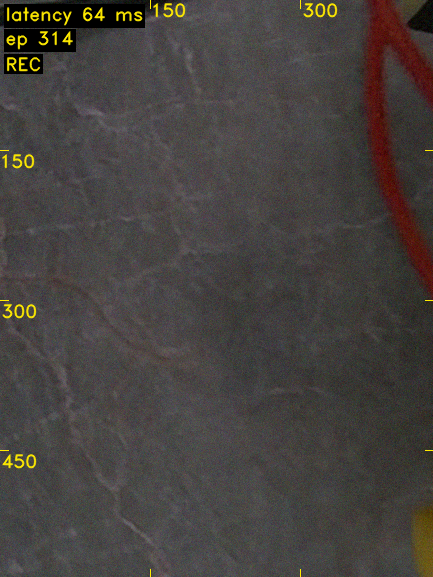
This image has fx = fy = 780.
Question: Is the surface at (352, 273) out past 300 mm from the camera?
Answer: No.

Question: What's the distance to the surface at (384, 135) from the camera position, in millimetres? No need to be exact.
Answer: About 135 mm.

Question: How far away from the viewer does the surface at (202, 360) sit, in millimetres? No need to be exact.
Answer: About 136 mm.

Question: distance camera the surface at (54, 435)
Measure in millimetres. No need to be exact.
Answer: About 136 mm.

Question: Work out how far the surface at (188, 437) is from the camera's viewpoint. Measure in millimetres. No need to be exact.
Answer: About 135 mm.

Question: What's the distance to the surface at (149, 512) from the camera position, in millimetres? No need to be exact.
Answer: About 135 mm.

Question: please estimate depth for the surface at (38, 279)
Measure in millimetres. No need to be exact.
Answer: About 138 mm.

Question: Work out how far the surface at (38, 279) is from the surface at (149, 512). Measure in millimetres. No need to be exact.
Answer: About 46 mm.

